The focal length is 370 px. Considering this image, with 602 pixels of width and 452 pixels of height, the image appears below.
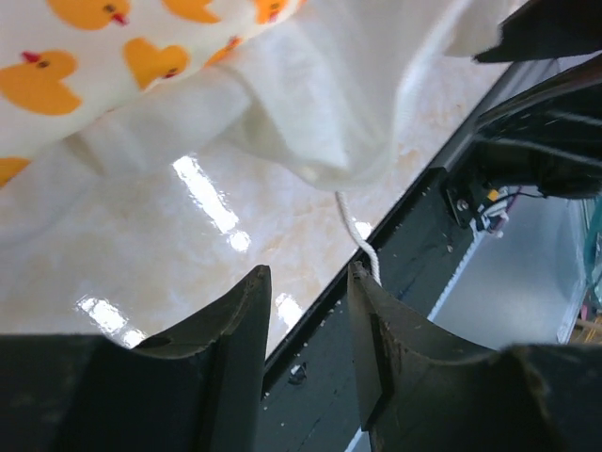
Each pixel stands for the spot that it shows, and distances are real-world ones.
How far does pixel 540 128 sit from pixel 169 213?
205mm

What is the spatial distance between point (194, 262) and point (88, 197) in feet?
0.230

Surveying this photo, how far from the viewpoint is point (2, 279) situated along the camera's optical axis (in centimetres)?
16.9

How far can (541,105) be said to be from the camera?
0.171 metres

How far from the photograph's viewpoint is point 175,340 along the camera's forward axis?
0.074 meters

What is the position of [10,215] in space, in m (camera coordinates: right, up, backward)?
(-0.137, 0.005, -0.169)

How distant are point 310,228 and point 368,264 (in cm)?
8.0

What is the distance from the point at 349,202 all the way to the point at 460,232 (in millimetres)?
189

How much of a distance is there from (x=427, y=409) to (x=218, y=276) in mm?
203

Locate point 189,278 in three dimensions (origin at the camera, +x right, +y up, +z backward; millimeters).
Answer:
(-73, -32, -229)

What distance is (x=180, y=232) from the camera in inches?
8.76

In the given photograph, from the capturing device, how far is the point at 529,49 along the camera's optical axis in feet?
0.698

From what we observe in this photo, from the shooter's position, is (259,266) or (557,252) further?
(557,252)

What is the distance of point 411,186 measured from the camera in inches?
14.97

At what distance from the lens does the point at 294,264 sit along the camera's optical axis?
28.4 centimetres

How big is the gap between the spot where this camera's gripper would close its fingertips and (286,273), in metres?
0.132

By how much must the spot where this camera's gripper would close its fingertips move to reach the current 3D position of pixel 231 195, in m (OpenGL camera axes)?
(-0.050, 0.040, -0.095)

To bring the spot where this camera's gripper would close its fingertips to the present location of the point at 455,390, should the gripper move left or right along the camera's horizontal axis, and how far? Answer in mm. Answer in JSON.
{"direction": "right", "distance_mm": 17}

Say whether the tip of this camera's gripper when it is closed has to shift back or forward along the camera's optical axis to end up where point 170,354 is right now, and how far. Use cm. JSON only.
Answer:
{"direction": "back", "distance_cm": 8.4}

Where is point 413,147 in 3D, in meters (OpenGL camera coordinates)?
(0.109, 0.080, -0.372)

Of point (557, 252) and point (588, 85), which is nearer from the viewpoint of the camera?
point (588, 85)

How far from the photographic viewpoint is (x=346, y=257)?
32.1 centimetres

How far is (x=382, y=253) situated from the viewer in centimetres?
35.1

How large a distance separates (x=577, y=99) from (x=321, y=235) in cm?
18.6

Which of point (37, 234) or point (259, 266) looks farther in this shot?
point (37, 234)

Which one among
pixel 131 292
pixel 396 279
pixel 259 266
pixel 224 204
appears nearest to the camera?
pixel 259 266

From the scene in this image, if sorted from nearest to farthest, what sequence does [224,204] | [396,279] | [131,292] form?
[131,292] → [224,204] → [396,279]
